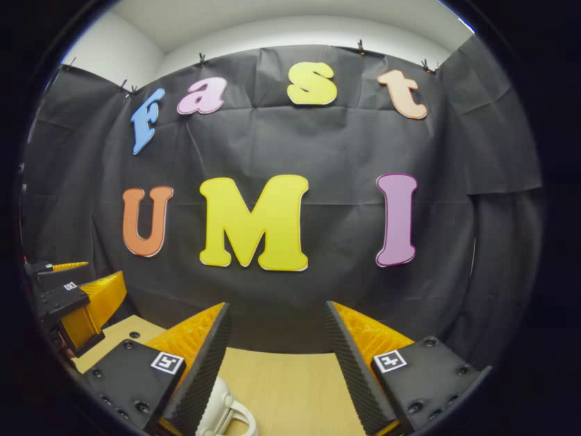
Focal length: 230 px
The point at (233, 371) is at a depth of 20.6in.
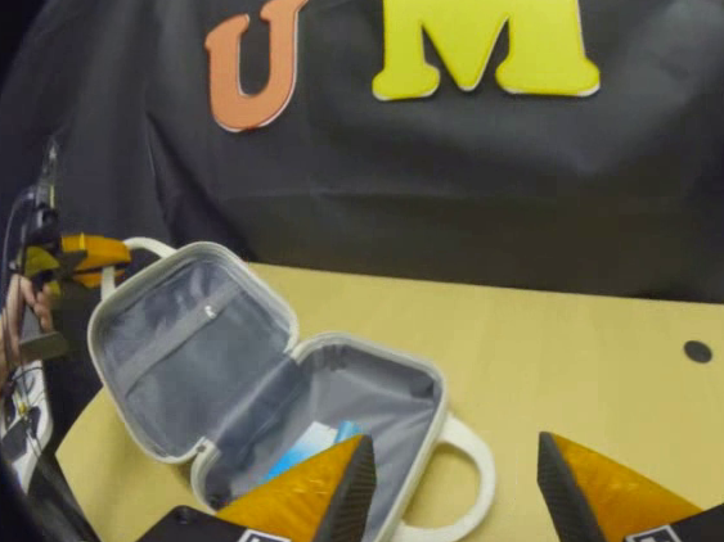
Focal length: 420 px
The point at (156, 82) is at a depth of 35.7in.
